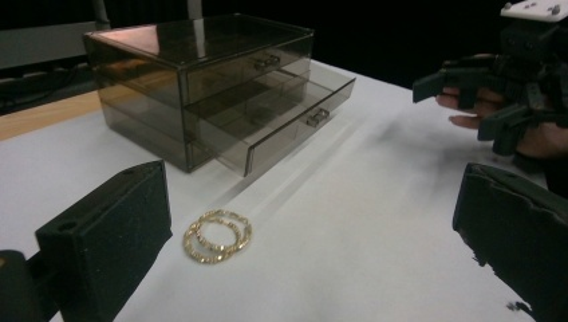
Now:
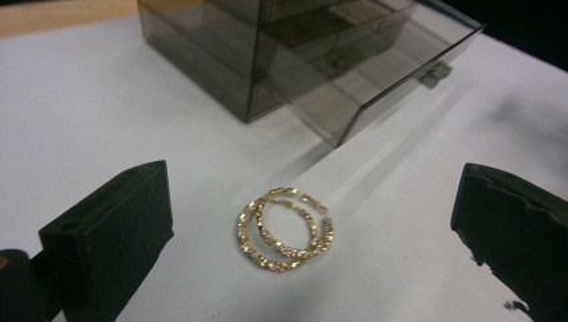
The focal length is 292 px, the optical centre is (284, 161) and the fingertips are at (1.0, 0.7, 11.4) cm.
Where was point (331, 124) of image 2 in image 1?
[243, 163]
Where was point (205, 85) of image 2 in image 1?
[156, 151]
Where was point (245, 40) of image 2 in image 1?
[176, 117]
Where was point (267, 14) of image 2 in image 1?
[185, 99]
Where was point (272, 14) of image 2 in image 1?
[190, 98]
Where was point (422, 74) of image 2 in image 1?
[305, 119]
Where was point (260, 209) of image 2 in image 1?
[199, 226]
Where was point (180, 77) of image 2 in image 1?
[137, 149]
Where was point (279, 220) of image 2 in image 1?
[214, 232]
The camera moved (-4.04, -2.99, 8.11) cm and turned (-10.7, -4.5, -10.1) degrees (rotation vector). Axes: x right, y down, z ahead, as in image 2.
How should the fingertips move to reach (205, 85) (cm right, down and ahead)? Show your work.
In image 1: (156, 151)
Lens distortion: small
With the camera's turn undone = (156, 151) rotated by (10.7, 4.5, 10.1) degrees = (187, 76)
Parallax in x = 187 − 205 = -18 px
Pixels from centre = 187 − 284 = -97 px
Depth = (focal length × move right − pixels from centre × move ahead) / parallax = (292 × (-4.04) − (-97) × 8.11) / (-18) = (-1179.68 − (-786.67)) / (-18) = -393.01 / (-18) = 21.8 cm
Right of the camera = (x − centre x) × depth / focal length = (205 − 284) × 21.8 / 292 = -5.9 cm
Down from the camera = (y − centre y) × depth / focal length = (85 − 161) × 21.8 / 292 = -5.7 cm
Offset = (right, down, depth) − fingertips = (-5.9, -5.7, 21.8) − (1.0, 0.7, 11.4) = (-6.9, -6.4, 10.4) cm
Between the fingers? no
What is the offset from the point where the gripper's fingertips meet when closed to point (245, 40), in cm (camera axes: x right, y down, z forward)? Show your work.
In image 1: (176, 117)
Lens distortion: small
With the camera's turn undone = (176, 117) rotated by (10.7, 4.5, 10.1) degrees = (211, 44)
Parallax in x = 211 − 245 = -34 px
Pixels from centre = 211 − 284 = -73 px
Depth = (focal length × move right − pixels from centre × move ahead) / parallax = (292 × (-4.04) − (-73) × 8.11) / (-34) = (-1179.68 − (-592.03)) / (-34) = -587.65 / (-34) = 17.3 cm
Right of the camera = (x − centre x) × depth / focal length = (245 − 284) × 17.3 / 292 = -2.3 cm
Down from the camera = (y − centre y) × depth / focal length = (40 − 161) × 17.3 / 292 = -7.2 cm
Offset = (right, down, depth) − fingertips = (-2.3, -7.2, 17.3) − (1.0, 0.7, 11.4) = (-3.3, -7.9, 5.9) cm
Between the fingers? no
